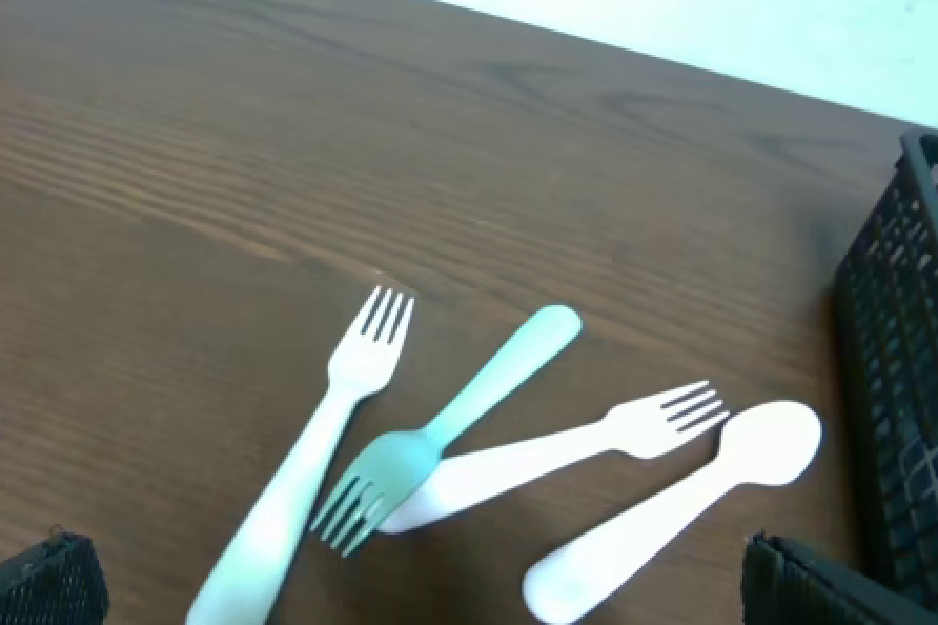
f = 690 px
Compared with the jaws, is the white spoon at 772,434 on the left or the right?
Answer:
Right.
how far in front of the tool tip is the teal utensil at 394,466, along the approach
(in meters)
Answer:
Roughly 0.130 meters.
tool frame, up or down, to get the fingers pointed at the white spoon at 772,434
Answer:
Down.
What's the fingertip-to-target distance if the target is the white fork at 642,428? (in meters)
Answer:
Roughly 0.212 meters.
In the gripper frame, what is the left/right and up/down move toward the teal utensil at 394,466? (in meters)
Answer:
Left 0.007 meters and down 0.080 meters.
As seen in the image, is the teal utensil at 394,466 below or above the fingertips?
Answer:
Above.
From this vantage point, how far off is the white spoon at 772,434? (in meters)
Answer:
Roughly 0.289 meters.
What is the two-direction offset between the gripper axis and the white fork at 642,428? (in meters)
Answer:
Right 0.096 meters and down 0.089 meters.
